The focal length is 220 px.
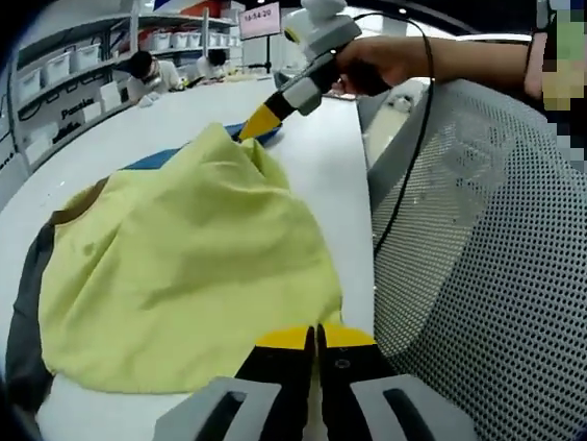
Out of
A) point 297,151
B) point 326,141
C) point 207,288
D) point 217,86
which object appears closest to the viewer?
point 207,288

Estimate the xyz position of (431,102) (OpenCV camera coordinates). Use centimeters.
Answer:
(14.8, -13.2, 18.2)

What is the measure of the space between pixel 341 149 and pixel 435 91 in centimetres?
16.4

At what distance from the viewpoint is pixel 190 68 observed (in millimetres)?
2030

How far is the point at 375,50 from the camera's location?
0.534 feet

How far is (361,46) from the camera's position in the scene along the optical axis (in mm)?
164

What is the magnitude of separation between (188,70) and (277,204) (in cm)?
293.3

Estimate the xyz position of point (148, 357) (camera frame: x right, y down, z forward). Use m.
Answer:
(-0.090, 0.080, 0.093)

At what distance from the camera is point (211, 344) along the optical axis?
10.7cm

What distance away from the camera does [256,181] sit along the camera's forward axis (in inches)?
6.90

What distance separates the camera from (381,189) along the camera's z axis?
24.6 cm

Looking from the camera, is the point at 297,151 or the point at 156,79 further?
the point at 156,79

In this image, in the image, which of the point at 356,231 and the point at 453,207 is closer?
the point at 453,207

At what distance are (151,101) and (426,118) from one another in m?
1.11

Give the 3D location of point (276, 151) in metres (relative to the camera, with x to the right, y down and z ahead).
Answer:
(-0.025, -0.096, 0.298)

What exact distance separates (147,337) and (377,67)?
30.5cm

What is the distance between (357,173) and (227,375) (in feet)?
0.81

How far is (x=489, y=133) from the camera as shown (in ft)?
0.36

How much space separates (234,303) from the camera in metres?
0.13

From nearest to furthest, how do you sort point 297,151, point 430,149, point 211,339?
point 211,339, point 430,149, point 297,151

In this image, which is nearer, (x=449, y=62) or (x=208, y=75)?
(x=449, y=62)

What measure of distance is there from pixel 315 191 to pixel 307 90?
10.5 centimetres

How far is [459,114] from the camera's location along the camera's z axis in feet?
0.48
